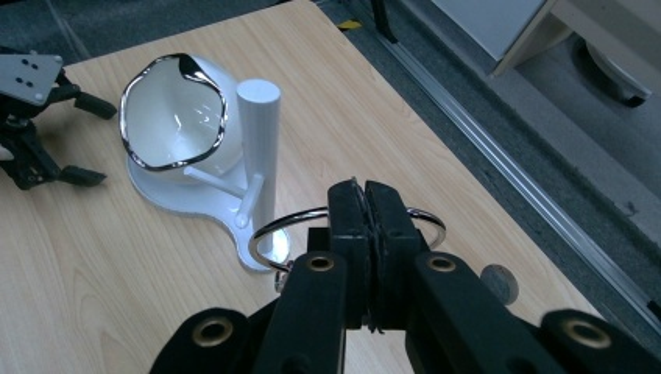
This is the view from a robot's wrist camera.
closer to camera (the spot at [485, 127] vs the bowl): The bowl.
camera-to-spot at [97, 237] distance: 35.9 centimeters.
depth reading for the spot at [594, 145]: 142.5 centimeters.
